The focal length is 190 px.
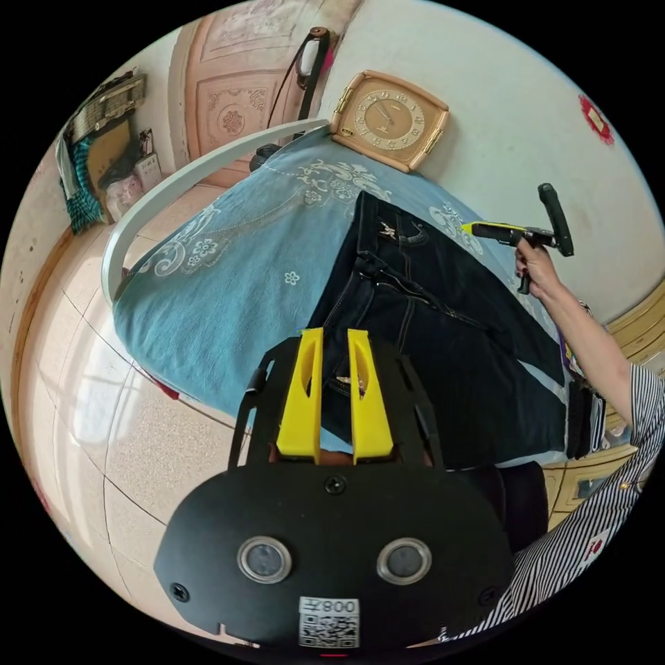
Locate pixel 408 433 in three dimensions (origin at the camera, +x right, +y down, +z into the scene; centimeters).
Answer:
(2.7, 3.6, 6.5)

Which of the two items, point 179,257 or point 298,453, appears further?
point 179,257

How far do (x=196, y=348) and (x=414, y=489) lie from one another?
9.50 inches

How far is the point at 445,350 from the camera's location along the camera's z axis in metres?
0.271

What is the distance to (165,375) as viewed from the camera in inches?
7.16

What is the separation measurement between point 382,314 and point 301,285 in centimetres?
11.8

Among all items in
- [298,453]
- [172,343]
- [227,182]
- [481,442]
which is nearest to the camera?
[298,453]

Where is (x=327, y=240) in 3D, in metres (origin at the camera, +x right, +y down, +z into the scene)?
(-0.014, -0.166, 0.308)

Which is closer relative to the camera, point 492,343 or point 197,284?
point 197,284

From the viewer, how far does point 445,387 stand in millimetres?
254

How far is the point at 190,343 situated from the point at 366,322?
0.719 ft

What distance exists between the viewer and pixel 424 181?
56.1 centimetres

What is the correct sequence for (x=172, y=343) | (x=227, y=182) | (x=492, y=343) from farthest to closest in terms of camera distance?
(x=227, y=182)
(x=492, y=343)
(x=172, y=343)

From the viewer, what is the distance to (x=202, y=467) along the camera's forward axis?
0.518 meters

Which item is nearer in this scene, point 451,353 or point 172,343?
point 172,343

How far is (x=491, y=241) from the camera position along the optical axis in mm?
568

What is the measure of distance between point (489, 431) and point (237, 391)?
409 mm

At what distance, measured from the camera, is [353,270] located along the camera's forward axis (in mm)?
267

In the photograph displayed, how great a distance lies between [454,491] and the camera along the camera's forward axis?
4.2cm

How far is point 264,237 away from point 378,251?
185 mm

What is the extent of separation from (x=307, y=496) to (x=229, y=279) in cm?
26.1

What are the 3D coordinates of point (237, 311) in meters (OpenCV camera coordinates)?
(-0.120, -0.032, 0.220)

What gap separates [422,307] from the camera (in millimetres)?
282
